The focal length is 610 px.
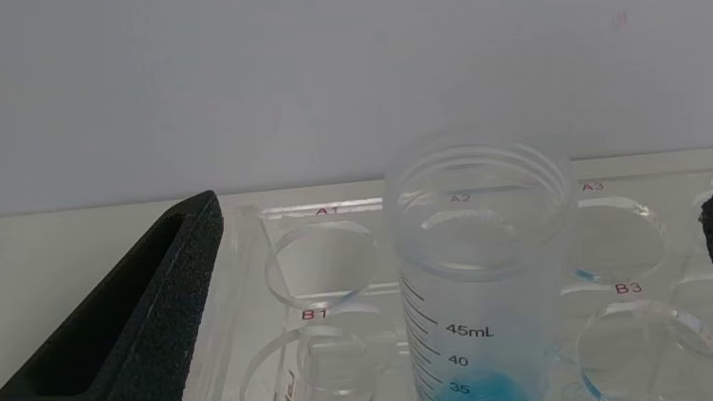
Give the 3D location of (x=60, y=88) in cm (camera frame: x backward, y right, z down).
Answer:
(-28.7, -13.1, -5.0)

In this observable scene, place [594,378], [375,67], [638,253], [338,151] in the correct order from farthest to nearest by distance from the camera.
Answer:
[338,151] → [375,67] → [638,253] → [594,378]

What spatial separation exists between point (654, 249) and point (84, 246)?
26.6cm

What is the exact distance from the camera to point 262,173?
316 mm

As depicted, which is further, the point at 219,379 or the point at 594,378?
the point at 219,379

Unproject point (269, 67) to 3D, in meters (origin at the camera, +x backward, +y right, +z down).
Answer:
(-0.274, -0.037, -0.058)

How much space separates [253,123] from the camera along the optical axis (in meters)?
0.294

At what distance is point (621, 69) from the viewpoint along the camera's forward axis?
0.864ft

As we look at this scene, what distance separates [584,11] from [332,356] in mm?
174

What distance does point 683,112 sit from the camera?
274 mm

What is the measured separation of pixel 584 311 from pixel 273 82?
16.4cm

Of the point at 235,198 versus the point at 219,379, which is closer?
the point at 219,379

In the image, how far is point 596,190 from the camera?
272mm

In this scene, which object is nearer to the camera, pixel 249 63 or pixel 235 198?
pixel 249 63

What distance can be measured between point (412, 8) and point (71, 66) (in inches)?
5.91

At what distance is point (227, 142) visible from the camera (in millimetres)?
303

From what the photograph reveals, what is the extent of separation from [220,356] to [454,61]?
15.9 centimetres

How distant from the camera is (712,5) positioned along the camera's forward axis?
24.1cm

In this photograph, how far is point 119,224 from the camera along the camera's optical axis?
12.68 inches

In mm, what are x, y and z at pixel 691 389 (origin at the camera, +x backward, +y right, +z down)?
(-192, 112, 63)

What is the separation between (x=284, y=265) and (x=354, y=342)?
2.27 inches

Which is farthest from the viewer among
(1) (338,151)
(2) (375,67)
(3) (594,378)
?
(1) (338,151)

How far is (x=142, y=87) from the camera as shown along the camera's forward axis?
285 mm
